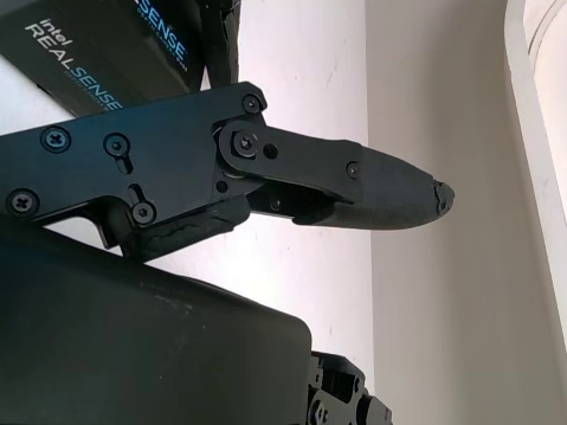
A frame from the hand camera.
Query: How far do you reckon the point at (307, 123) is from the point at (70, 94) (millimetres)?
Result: 370mm.
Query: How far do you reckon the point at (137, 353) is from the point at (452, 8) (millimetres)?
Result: 966mm.
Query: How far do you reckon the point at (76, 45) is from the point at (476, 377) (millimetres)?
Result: 621mm.
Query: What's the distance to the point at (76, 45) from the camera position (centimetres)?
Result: 18.2cm.
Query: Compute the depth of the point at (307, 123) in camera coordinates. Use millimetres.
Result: 551mm.
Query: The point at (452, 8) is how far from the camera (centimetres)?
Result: 87.3cm.
